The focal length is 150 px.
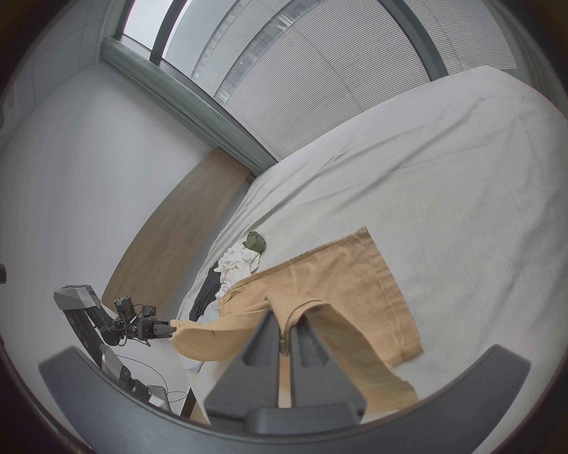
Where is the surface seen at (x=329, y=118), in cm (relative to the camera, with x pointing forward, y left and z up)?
(90.4, -32.1, 75.7)

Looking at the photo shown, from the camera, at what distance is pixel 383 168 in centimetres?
34.4

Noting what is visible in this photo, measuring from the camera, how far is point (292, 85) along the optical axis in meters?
0.804

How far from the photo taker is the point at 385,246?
0.240 m

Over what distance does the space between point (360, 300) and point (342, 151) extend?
1.811 feet

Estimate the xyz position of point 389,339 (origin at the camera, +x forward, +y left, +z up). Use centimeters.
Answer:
(15.2, -14.4, -15.0)

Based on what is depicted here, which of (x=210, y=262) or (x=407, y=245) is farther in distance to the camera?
(x=210, y=262)

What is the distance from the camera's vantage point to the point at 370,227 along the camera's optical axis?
0.937 ft

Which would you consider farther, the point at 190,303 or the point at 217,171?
the point at 217,171

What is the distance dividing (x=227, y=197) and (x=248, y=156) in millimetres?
405

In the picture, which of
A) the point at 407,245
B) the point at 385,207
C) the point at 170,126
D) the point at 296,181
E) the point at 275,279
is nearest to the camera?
the point at 407,245

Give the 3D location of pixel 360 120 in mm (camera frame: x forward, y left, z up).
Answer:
(645, -400, 557)

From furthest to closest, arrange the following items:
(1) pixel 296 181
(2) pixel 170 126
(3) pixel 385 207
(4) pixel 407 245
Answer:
(2) pixel 170 126 → (1) pixel 296 181 → (3) pixel 385 207 → (4) pixel 407 245

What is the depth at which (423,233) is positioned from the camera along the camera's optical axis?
0.651 feet

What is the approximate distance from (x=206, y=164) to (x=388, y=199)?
1.306 metres

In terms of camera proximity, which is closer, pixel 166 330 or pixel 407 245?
pixel 407 245

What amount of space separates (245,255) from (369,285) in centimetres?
40.5

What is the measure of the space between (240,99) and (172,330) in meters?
1.441

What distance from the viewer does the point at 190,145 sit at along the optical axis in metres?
1.133

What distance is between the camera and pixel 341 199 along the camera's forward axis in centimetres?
39.7

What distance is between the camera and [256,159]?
1272mm

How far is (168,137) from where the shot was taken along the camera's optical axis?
3.288ft

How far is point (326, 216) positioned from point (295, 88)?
3.264 feet
